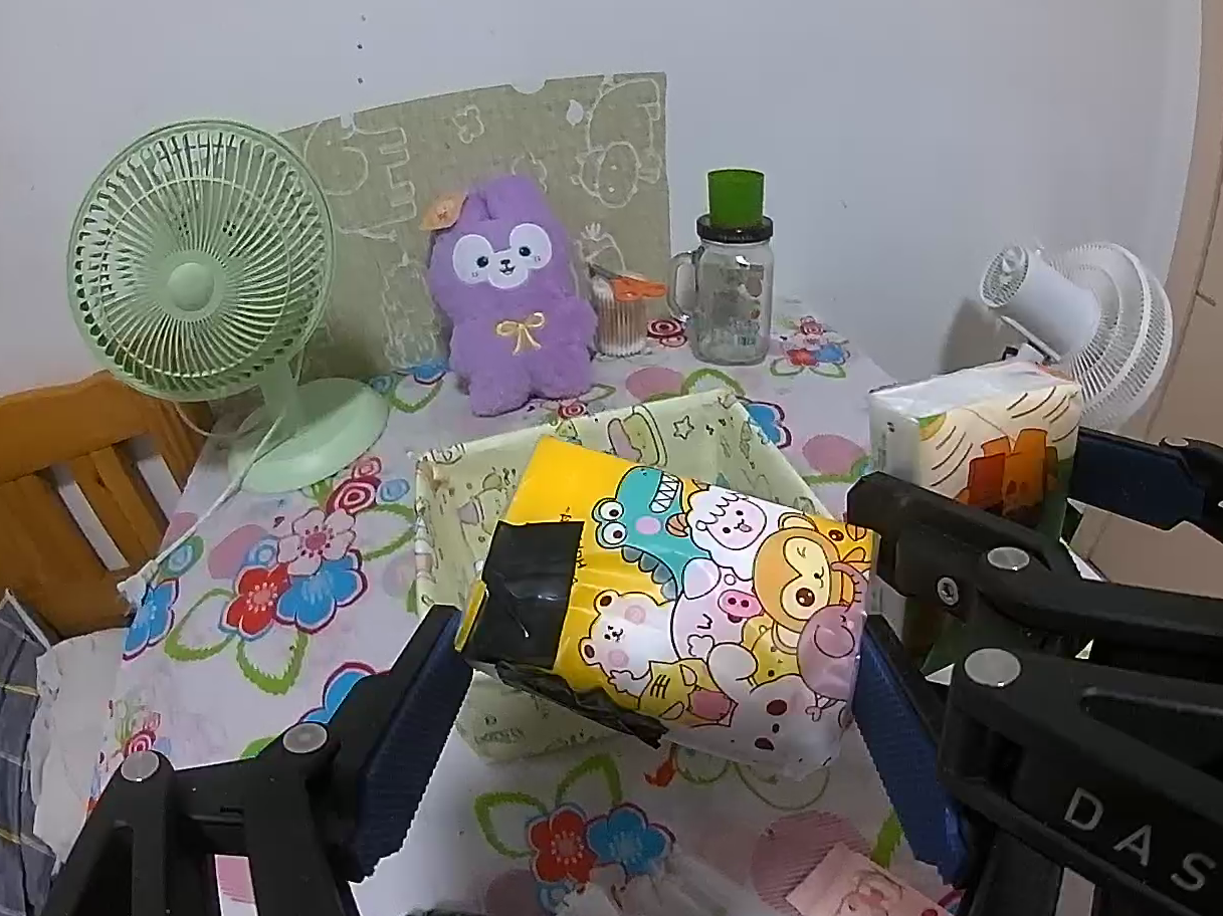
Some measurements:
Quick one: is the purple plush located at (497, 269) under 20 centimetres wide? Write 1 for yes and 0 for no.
1

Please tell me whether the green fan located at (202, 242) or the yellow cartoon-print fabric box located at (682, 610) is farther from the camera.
The green fan.

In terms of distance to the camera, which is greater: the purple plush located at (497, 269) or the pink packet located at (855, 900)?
The purple plush.

